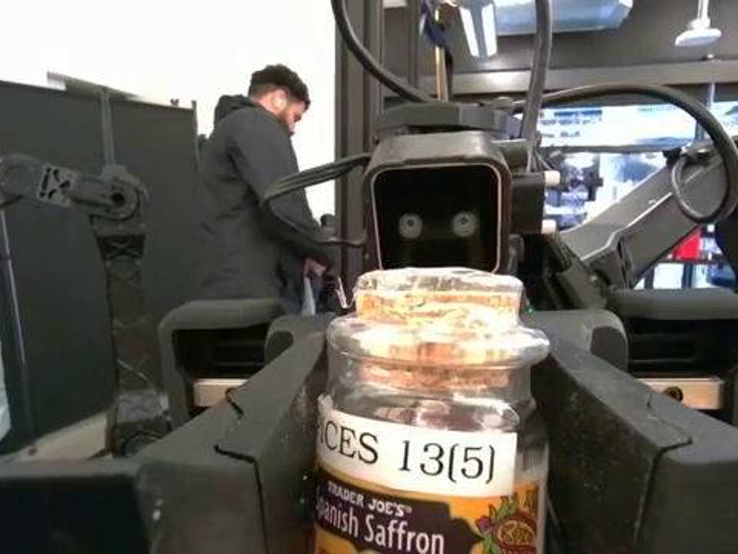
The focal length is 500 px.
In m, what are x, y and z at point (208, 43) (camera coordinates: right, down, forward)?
(-1.101, -1.602, 3.479)

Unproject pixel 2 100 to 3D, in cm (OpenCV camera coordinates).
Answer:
(-181.7, -87.4, 254.1)

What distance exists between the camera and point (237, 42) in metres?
3.539

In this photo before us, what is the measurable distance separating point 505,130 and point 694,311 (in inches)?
3.22

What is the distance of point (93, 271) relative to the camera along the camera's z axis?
9.266 ft

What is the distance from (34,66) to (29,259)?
1129 millimetres

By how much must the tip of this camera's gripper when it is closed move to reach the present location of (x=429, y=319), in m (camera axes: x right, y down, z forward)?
(-0.005, -0.012, -0.030)

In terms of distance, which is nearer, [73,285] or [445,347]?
[445,347]

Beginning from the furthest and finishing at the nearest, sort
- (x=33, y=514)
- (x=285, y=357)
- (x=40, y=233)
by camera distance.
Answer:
(x=40, y=233), (x=285, y=357), (x=33, y=514)

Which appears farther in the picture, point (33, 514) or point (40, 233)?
point (40, 233)

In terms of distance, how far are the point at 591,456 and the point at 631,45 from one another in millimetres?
4506

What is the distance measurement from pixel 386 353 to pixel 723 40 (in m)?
4.635

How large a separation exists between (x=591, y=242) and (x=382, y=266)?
190 mm

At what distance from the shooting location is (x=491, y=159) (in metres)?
0.156

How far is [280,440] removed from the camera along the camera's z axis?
0.069 metres

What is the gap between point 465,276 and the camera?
0.086 metres

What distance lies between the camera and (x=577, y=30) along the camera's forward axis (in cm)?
379.9

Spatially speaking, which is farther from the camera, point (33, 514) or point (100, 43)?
point (100, 43)

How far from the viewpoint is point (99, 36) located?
122.09 inches

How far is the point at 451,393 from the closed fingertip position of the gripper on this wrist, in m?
0.035

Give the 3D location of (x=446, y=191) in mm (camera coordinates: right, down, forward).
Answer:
(26, -28, 166)

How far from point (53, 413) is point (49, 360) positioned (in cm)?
27.2

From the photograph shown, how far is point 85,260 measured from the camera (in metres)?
2.782

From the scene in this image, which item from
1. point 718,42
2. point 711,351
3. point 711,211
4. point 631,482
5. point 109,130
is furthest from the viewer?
point 718,42

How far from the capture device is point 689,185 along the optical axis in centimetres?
32.3

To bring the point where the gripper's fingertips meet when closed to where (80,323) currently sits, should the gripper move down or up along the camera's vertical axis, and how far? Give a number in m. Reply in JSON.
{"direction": "down", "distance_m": 0.235}

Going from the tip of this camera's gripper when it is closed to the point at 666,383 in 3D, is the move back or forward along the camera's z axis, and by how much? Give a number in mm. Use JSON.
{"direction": "forward", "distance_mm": 36}
